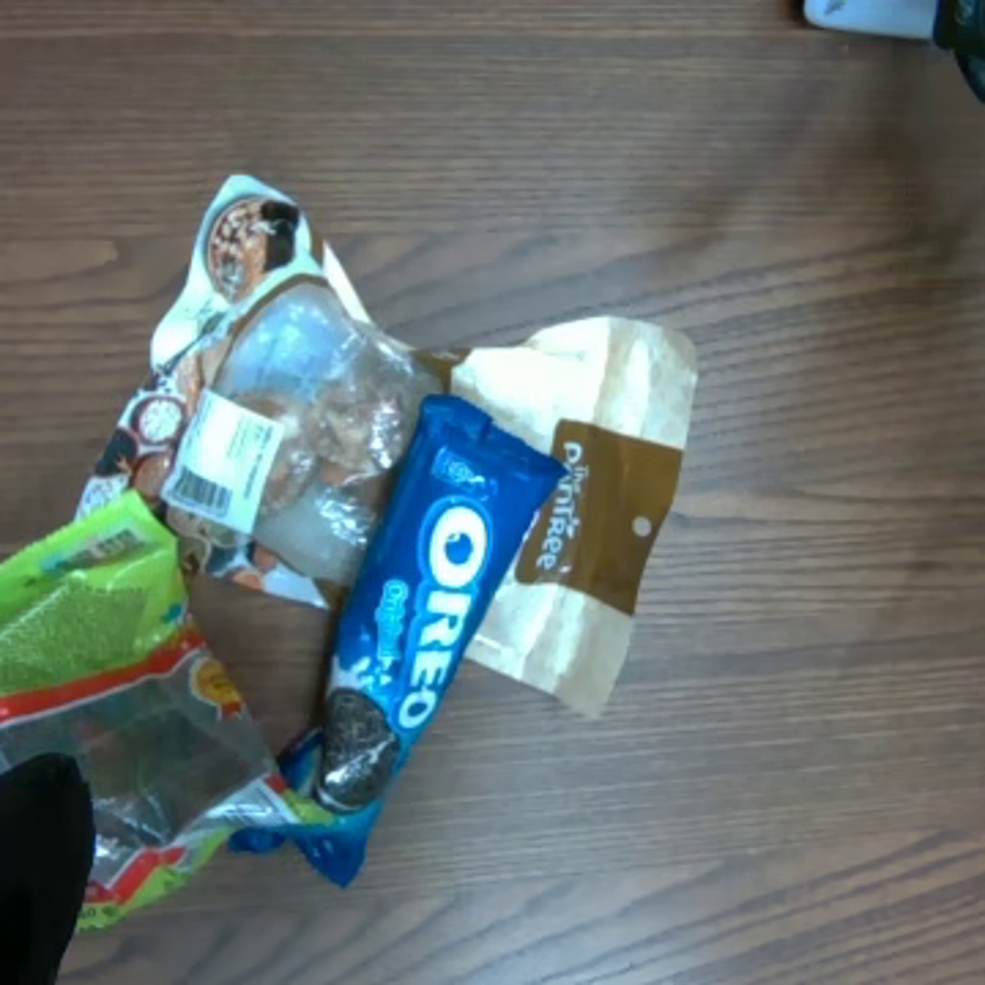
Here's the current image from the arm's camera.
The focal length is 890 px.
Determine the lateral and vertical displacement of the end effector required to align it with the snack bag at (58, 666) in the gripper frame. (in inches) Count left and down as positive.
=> [6.7, 4.6]
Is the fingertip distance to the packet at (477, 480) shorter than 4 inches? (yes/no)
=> No.
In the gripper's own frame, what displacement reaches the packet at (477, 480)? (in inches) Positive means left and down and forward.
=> [0.9, 2.5, 8.5]
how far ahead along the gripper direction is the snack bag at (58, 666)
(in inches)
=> 7.1
